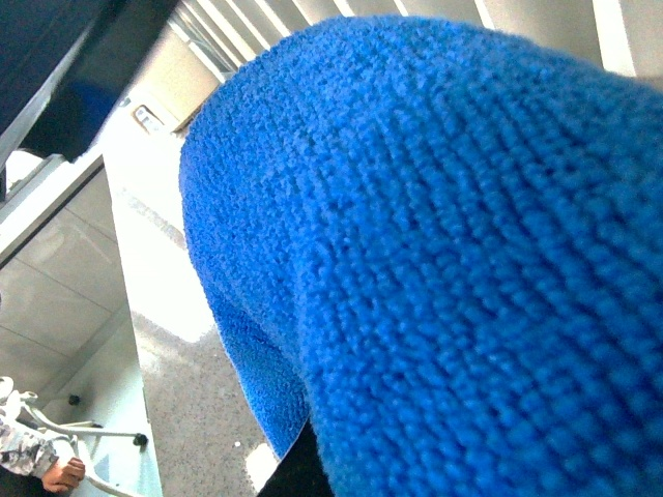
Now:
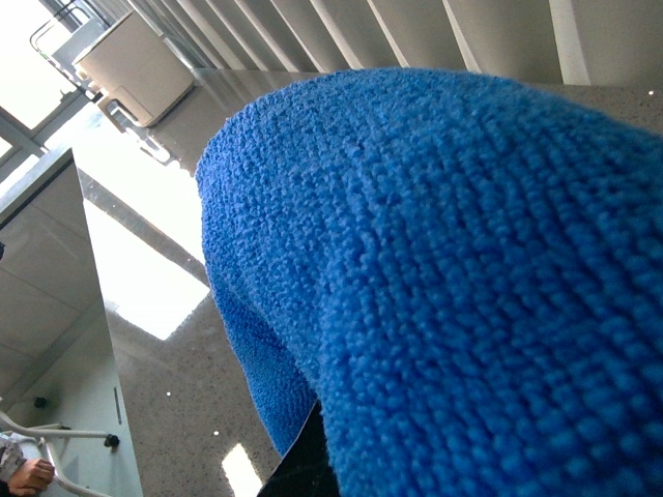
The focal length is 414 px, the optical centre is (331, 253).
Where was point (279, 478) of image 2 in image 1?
on the gripper
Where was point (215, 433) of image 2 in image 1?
[237, 444]
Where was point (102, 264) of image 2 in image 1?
[128, 268]
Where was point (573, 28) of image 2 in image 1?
[617, 15]
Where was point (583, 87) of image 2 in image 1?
[627, 79]
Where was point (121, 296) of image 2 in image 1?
[147, 300]
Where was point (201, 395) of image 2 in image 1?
[223, 403]
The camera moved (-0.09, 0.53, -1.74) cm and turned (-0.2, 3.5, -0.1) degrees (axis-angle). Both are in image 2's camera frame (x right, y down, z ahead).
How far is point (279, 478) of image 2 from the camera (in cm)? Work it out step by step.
Same point in image 1: it moves with the camera, so can't triangulate
Depth by eye ~ 5.8 cm
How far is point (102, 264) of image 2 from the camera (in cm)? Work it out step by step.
Same point in image 1: (128, 268)
Lens distortion: small
Corrected for the turn = (128, 268) rotated by (0.2, -3.5, 0.1) degrees = (96, 267)
Disparity in x = 96 - 102 = -6 px, too small to triangulate
Depth by eye ~ 93.5 cm
